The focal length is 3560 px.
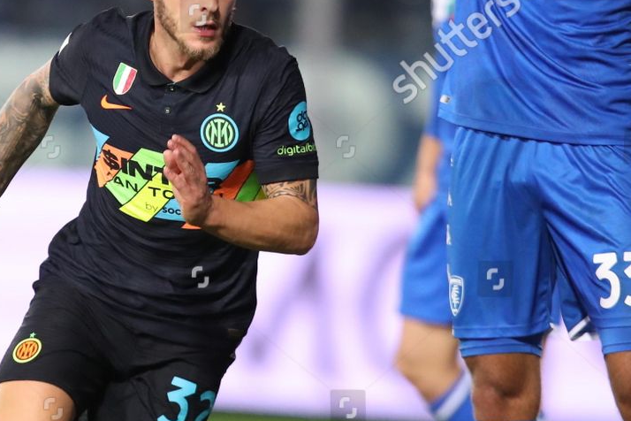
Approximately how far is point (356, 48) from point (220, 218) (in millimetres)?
16006

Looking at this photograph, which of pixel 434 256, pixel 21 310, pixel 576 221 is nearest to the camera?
pixel 576 221

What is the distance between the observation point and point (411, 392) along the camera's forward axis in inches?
947

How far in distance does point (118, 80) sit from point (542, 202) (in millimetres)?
1398

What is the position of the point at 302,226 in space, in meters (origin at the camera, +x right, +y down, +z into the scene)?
(-0.04, 0.05, 10.45)

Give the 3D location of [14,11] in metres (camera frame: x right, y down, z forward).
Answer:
(-2.26, -1.50, 26.71)

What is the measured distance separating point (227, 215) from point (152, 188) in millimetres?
1160

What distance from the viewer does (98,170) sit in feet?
37.8

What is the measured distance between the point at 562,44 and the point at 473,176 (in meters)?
0.52

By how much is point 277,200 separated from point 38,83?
5.00 feet

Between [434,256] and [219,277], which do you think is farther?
[434,256]

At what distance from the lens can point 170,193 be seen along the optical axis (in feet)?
36.4

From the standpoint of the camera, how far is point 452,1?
14.5 metres

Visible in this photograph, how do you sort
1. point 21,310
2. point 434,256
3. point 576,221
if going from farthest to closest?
point 21,310 → point 434,256 → point 576,221

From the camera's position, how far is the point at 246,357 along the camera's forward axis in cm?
2409

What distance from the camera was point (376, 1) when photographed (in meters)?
26.0

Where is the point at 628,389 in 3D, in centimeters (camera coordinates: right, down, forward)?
(94, 54, 1068)

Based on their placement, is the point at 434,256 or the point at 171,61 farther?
the point at 434,256

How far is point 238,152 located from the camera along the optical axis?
35.9 ft

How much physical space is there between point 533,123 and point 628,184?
14.6 inches

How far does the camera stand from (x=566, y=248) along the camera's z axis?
35.7ft

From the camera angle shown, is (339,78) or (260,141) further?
(339,78)

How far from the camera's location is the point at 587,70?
35.6 ft
